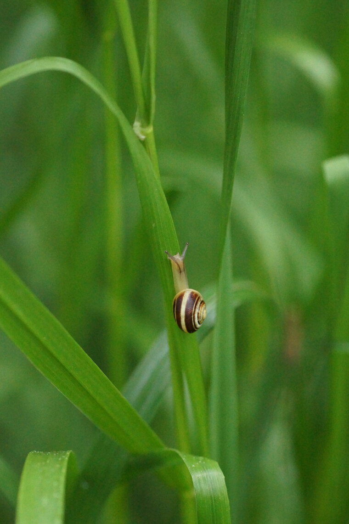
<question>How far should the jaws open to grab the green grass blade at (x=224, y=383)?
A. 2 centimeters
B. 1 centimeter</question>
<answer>B</answer>
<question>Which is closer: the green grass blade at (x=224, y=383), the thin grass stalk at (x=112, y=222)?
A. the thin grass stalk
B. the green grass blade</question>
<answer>B</answer>
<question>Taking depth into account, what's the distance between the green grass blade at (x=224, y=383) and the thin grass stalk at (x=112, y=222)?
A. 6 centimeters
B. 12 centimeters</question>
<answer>B</answer>
